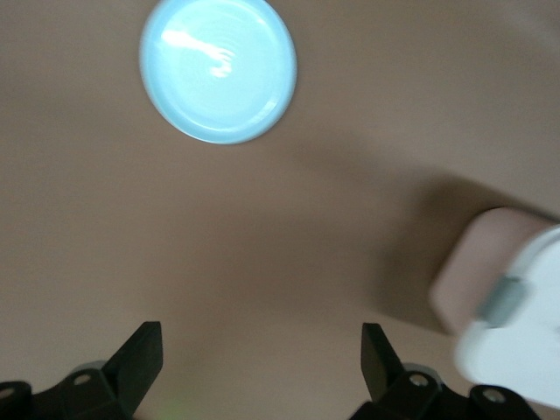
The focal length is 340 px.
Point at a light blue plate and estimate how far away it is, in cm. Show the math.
Location: (219, 57)
Edge pixels: (141, 72), (296, 72)
Size in pixels = 296 − 141 = 155 px
Real size ≈ 19.1 cm
Distance = focal length × real size / size in pixels = 340 × 19.1 / 155 = 41.9 cm
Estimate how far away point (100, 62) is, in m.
0.423
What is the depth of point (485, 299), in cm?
39.7
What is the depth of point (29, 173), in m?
0.465
